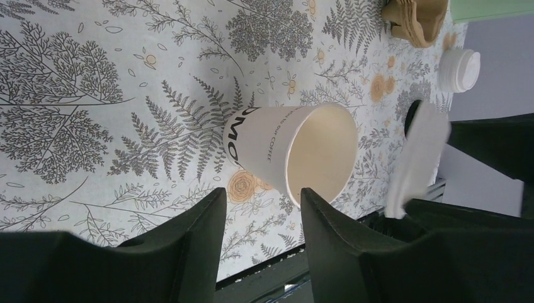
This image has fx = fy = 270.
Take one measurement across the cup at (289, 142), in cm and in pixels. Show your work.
Real size ≈ 7.3 cm
Endpoints: (288, 106), (293, 202)
Apparent size = √((293 - 288)² + (202 - 106)²) = 96 px
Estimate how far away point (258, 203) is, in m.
0.33
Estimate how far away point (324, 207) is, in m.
0.11
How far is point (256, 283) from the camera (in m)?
0.36
